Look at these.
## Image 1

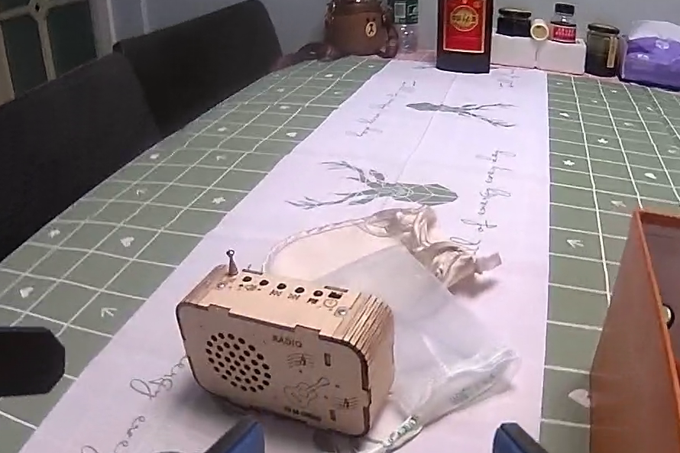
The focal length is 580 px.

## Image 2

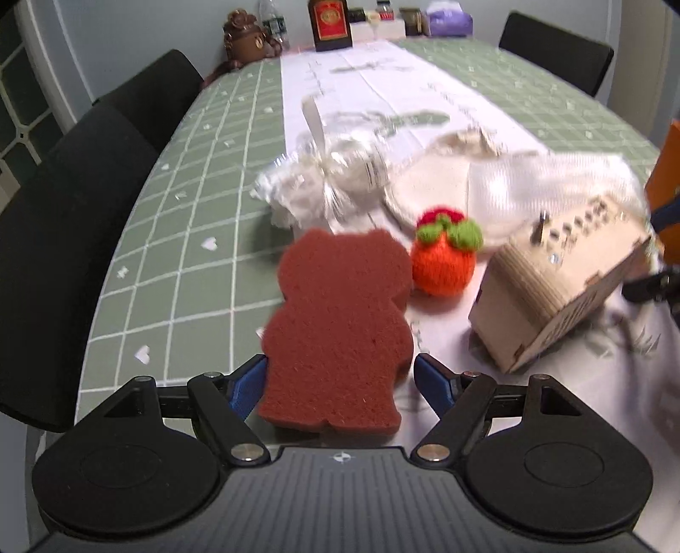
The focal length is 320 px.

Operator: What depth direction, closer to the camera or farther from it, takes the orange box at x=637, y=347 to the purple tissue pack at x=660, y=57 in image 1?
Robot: Farther
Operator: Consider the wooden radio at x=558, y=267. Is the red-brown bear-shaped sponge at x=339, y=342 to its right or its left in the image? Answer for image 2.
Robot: Left
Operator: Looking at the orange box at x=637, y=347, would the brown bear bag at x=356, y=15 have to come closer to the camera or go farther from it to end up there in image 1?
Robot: Closer
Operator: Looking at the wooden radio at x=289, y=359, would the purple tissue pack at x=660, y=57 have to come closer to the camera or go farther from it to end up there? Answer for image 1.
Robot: Closer
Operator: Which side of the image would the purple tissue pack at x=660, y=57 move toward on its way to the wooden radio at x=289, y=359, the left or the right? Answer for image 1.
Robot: Left
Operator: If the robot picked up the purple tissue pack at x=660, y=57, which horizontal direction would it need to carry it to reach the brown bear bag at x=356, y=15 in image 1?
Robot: Left
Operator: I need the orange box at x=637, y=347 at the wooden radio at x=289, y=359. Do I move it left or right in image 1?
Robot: Left
